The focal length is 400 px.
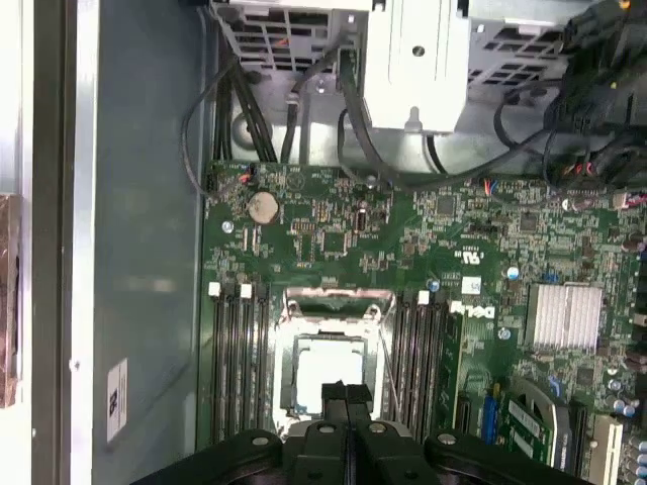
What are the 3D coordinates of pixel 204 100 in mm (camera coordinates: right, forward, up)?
(-78, 262, 97)

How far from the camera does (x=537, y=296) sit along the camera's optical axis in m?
0.27

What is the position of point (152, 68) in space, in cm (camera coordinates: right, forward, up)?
(-7.6, 17.7, 8.0)

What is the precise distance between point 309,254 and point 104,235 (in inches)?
6.04

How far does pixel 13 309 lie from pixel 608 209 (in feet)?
1.42

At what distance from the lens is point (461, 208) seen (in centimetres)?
27.4

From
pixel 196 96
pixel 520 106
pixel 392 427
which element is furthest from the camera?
pixel 520 106

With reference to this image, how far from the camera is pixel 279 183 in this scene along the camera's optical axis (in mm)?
271

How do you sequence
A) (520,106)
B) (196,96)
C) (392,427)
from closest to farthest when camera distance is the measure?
(392,427)
(196,96)
(520,106)

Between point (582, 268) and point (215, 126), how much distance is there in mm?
272

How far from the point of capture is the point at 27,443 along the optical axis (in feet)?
0.42

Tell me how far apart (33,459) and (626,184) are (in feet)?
1.15

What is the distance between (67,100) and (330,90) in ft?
0.61

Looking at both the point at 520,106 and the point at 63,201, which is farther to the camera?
the point at 520,106

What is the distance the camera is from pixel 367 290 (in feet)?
0.91

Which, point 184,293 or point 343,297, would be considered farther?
point 343,297

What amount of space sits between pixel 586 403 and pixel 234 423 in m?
0.25

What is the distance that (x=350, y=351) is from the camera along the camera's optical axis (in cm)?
27.3

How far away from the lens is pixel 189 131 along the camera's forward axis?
23.6 cm

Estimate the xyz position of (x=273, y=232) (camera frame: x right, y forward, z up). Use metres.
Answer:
(-0.034, 0.274, 0.010)

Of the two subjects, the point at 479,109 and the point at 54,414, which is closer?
the point at 54,414

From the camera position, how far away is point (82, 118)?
0.12 m

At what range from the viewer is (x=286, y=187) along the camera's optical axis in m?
0.27
